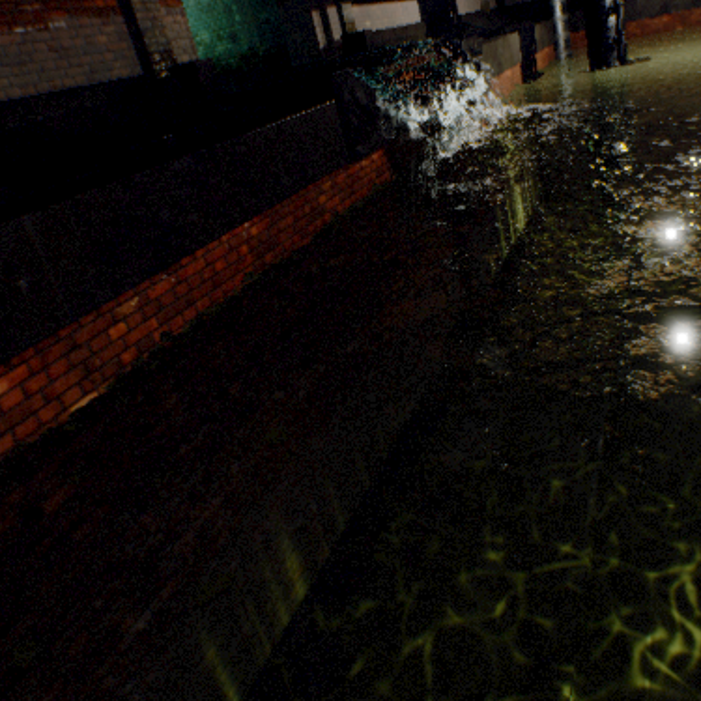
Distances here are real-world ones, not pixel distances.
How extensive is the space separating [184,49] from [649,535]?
802cm

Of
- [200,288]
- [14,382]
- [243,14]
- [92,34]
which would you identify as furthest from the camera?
[243,14]

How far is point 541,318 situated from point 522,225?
3.75m

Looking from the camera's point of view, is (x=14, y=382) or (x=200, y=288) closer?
(x=14, y=382)

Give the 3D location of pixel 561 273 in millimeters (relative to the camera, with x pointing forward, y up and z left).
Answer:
(12230, 1681, -4516)

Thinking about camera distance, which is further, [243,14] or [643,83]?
[643,83]

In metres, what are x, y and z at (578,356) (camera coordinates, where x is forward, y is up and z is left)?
(9.88, -0.04, -3.88)

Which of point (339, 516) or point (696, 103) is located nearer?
point (339, 516)

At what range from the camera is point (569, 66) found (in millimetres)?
17189

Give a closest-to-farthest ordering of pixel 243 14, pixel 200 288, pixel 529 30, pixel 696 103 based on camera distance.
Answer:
pixel 200 288
pixel 243 14
pixel 529 30
pixel 696 103

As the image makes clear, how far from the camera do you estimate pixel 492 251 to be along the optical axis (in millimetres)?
11533

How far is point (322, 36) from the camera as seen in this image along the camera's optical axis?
10193 mm

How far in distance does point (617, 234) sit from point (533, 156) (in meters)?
2.93

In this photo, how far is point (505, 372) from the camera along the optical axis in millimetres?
9485

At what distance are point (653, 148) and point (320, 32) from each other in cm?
1411

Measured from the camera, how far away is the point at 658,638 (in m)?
5.92

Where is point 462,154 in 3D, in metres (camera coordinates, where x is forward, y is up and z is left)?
(9.97, 3.47, -1.99)

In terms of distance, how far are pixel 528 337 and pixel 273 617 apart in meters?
6.44

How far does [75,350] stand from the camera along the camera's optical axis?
3.90 m

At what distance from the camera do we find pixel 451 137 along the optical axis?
9.38m

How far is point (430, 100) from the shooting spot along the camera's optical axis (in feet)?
29.5

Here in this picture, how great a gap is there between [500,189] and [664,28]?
11898 millimetres

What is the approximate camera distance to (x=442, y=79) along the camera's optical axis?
8.84 metres
